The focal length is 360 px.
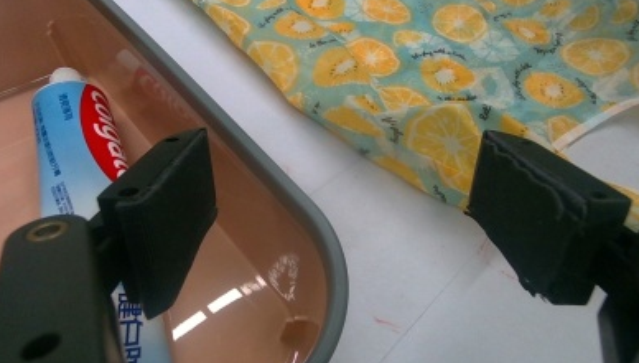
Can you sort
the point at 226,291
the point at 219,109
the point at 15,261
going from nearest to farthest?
1. the point at 15,261
2. the point at 219,109
3. the point at 226,291

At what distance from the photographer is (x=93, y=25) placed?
18.7 cm

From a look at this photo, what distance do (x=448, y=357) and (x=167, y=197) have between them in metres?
0.156

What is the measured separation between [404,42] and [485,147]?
23.9 cm

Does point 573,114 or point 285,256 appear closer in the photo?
point 285,256

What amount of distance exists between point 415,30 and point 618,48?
0.598 feet

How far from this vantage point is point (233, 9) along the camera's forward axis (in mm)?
290

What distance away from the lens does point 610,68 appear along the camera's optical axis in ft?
1.009

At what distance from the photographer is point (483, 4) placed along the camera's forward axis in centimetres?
35.7

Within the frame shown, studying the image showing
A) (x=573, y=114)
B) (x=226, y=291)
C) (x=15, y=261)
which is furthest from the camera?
(x=573, y=114)

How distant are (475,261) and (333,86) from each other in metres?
0.137

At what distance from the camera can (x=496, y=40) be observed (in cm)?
32.5

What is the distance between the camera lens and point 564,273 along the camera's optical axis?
0.247 feet

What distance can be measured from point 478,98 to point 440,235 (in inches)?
5.09

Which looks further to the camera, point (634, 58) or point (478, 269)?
point (634, 58)

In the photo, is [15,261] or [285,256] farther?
[285,256]

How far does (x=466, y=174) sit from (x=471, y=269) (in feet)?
0.178

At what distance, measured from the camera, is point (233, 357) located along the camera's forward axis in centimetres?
16.4

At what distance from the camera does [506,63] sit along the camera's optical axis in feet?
1.007

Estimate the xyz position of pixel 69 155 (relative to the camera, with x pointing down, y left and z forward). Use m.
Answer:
(-0.013, 0.126, 0.180)

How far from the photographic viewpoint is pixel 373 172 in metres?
0.228

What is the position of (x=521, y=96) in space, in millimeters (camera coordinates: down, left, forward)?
(-68, -162, 287)

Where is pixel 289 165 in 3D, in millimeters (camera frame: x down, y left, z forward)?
(-10, 19, 224)
